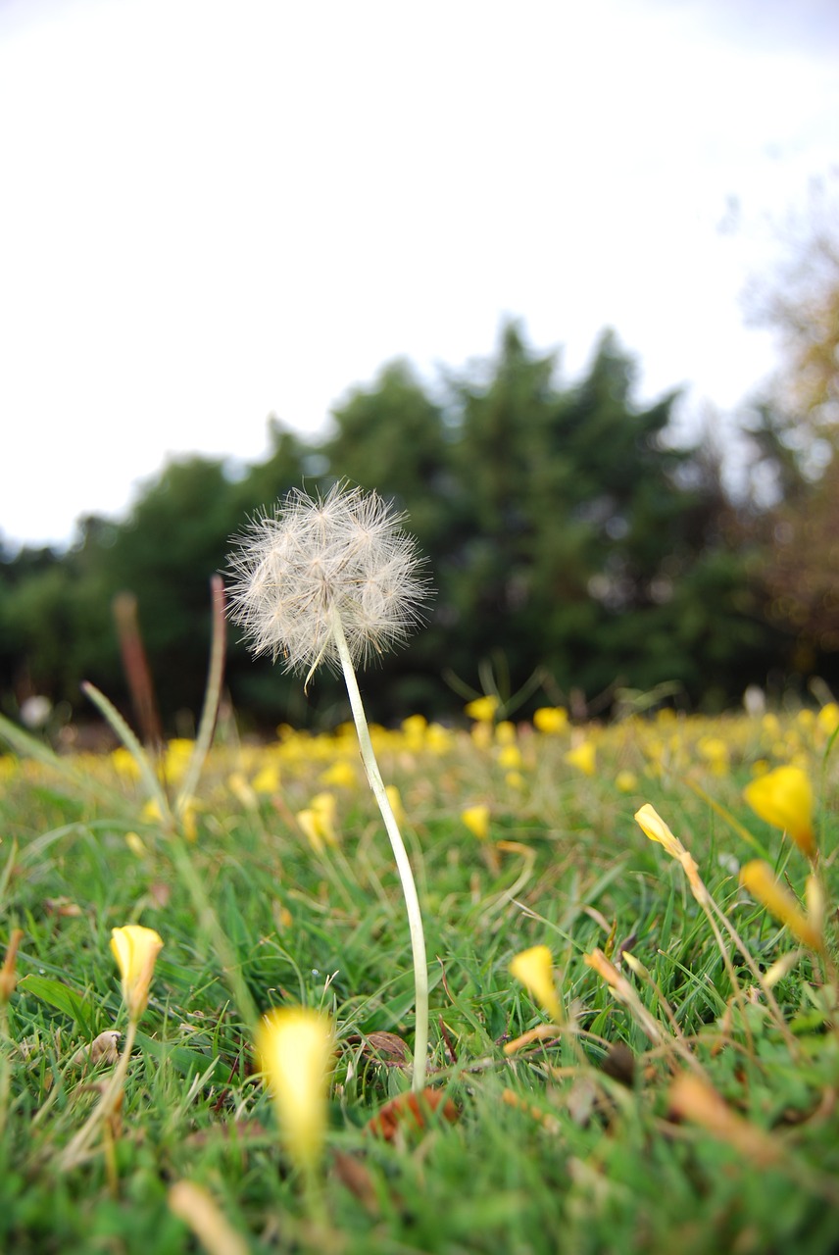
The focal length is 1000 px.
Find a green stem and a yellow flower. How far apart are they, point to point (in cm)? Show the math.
Green stem: pixel (396, 855), depth ≈ 23.2 cm
Yellow flower: pixel (299, 1076), depth ≈ 16.3 cm
Difference in the image plane ≈ 2.5 cm
Depth difference = 23.2 − 16.3 = 6.9 cm
Distance = √(difference in the image plane² + depth difference²) = √(2.5² + 6.9²) = 7.3 cm
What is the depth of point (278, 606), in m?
0.280
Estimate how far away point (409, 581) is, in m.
0.297
